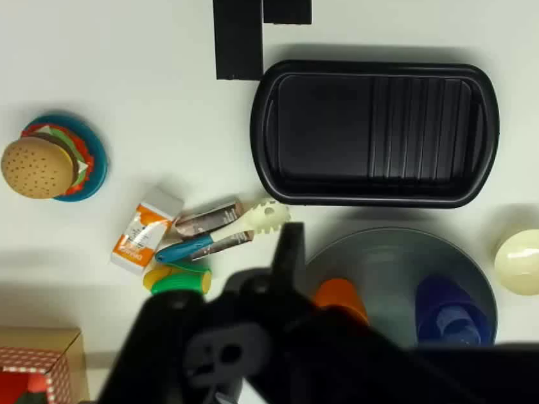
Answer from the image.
What's the real length of the orange juice carton, longest dimension?
1: 0.152 m
2: 0.091 m
Answer: 2: 0.091 m
how wide the orange juice carton is?
1: 0.038 m
2: 0.026 m
3: 0.012 m
4: 0.018 m
Answer: 1: 0.038 m
